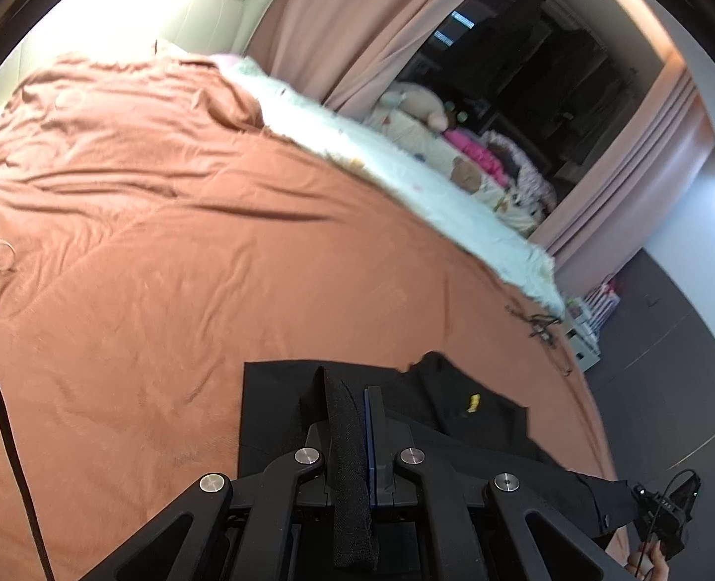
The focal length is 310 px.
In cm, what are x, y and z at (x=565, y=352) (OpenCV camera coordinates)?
(73.3, 20.2, 88.0)

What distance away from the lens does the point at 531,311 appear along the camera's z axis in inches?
35.61

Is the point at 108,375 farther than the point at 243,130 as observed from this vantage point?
No

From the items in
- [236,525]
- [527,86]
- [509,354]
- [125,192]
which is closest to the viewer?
[236,525]

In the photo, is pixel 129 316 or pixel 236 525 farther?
pixel 129 316

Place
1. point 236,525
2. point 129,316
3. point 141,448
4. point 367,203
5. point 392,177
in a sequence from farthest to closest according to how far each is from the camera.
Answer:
1. point 392,177
2. point 367,203
3. point 129,316
4. point 141,448
5. point 236,525

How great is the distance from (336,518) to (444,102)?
7.130 feet

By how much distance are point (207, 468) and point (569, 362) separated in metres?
1.076

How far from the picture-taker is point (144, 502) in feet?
0.461

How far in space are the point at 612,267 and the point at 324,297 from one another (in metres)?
1.975

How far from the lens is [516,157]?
1501 mm

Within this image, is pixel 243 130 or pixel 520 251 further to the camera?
pixel 520 251

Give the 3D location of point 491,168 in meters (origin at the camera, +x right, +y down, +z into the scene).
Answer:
(0.755, -0.707, 1.519)

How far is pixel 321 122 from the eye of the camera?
0.965m

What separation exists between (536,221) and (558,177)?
71.6 centimetres

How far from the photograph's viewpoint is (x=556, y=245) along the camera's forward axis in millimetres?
1467

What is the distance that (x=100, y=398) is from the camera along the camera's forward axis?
0.561 ft

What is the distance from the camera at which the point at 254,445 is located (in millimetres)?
222

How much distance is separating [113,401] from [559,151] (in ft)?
7.748

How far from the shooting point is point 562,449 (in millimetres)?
502

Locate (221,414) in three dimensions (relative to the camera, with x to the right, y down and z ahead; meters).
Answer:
(-0.119, 0.106, 0.232)

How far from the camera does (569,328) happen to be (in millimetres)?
1378

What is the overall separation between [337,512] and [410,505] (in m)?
0.019
